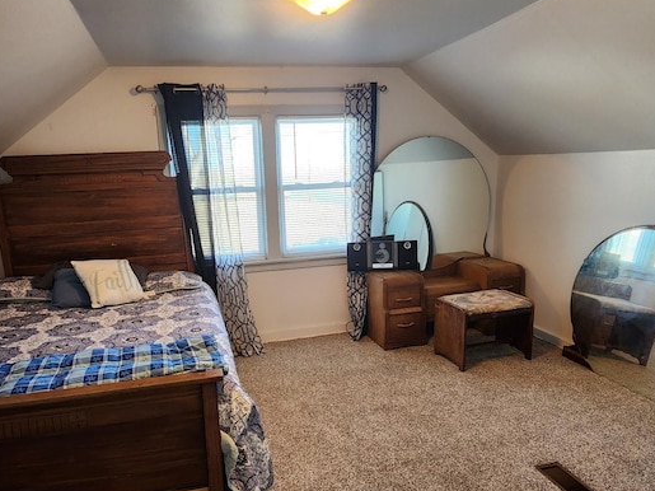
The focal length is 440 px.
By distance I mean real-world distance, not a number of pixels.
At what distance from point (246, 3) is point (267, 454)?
2.05 metres

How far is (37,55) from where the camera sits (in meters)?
2.14

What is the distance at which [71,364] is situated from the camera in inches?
62.7

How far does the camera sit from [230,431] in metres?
1.63

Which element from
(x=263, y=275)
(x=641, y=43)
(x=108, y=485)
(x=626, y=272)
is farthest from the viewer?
(x=263, y=275)

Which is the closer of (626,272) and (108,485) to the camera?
(108,485)

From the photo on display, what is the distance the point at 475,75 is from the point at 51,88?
2.78 m

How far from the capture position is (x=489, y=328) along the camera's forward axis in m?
3.75

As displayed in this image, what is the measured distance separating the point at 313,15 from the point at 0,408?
7.38ft

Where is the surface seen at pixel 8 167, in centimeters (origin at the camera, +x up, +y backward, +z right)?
(53, -286, -217)

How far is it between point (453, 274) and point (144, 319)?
2.71 m

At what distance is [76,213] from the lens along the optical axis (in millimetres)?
3020

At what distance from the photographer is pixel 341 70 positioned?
11.8 ft

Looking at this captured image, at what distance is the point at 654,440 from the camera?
2.35 meters

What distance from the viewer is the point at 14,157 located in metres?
2.88

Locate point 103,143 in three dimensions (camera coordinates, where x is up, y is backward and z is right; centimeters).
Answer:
(74, -312, -163)

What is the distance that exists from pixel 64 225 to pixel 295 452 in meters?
2.22

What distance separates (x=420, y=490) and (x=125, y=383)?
1.37 m

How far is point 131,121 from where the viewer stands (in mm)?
3162

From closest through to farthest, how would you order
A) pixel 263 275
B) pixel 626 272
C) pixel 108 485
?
pixel 108 485, pixel 626 272, pixel 263 275

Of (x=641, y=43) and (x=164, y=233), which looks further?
(x=164, y=233)

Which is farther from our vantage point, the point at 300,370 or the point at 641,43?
the point at 300,370

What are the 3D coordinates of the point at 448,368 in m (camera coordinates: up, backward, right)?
(-0.88, -3.20, 0.86)
